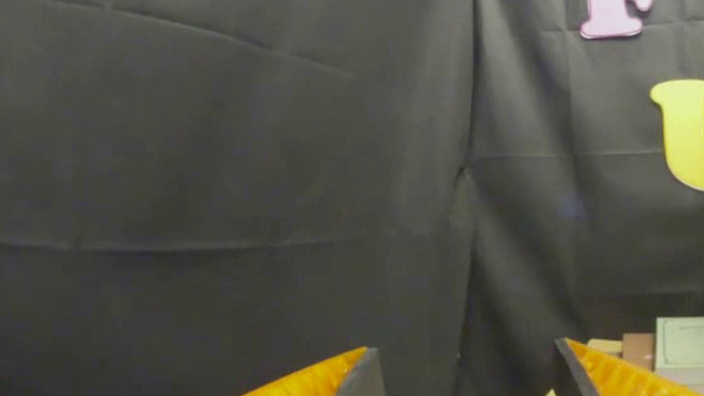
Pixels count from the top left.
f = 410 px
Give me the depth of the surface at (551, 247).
0.931 m
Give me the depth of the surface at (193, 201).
0.606 m
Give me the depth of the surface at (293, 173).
0.739 m
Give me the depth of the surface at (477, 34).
1.104 m
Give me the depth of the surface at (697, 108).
0.666 m
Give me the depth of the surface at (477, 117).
1.063 m
